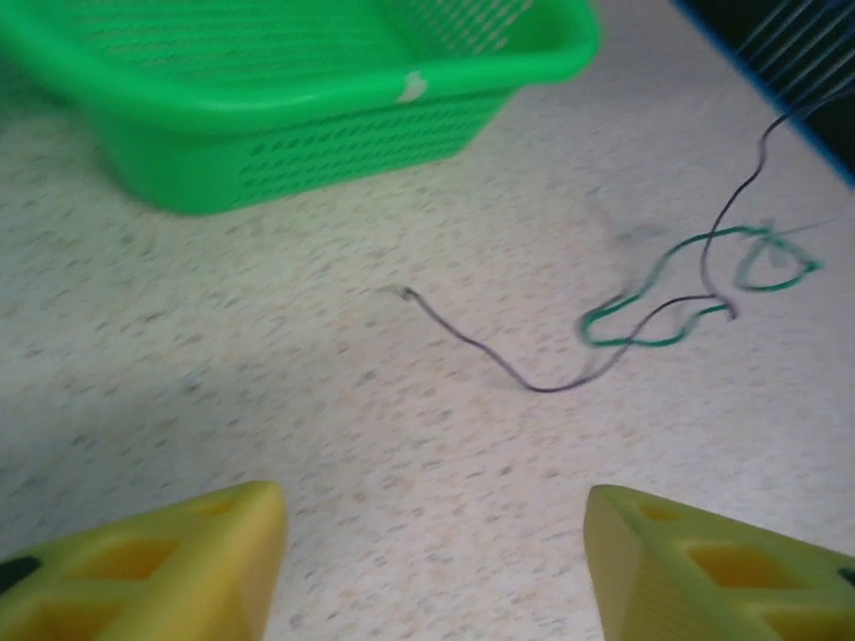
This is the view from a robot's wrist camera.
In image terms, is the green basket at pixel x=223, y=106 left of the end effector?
Yes.
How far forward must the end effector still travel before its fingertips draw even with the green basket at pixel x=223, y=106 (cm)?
Approx. 8.9 cm.
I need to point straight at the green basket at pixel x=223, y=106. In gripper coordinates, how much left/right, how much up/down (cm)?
Left: 6.0 cm, up: 6.0 cm.
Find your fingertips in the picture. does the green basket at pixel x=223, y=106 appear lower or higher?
Higher.
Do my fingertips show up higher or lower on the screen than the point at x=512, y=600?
Higher.
